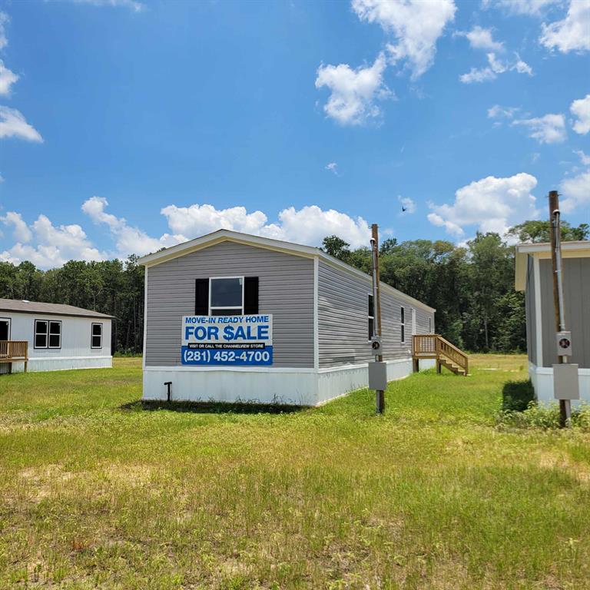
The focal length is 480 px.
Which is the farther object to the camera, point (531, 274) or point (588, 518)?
point (531, 274)

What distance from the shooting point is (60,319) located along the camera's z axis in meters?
26.2

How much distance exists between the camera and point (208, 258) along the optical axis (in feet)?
42.8

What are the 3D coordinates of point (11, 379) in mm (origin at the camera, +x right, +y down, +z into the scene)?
(-11827, 3537, 20000)

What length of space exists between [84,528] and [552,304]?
31.8 ft

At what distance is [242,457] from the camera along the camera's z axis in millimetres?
6859

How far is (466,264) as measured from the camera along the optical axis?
56844mm

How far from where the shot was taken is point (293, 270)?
12219mm

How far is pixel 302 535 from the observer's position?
13.7ft

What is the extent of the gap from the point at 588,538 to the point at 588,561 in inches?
17.1

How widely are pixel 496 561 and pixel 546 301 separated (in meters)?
8.08

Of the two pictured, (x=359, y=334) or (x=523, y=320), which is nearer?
(x=359, y=334)

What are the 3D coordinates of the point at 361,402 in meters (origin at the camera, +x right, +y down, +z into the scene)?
(1.72, 2.78, 12.44)

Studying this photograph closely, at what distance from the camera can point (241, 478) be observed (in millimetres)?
5750

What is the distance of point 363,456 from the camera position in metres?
6.77

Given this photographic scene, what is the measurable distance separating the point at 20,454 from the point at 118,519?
12.1 feet

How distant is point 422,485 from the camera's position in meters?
5.30

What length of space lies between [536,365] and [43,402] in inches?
501

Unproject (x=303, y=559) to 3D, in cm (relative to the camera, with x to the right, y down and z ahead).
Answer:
(6, 205, 372)

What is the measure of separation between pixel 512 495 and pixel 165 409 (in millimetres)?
8804

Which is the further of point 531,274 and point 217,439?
point 531,274

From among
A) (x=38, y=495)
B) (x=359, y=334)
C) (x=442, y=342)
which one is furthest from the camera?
(x=442, y=342)

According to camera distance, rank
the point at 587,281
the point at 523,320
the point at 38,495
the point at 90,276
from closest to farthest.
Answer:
the point at 38,495
the point at 587,281
the point at 523,320
the point at 90,276
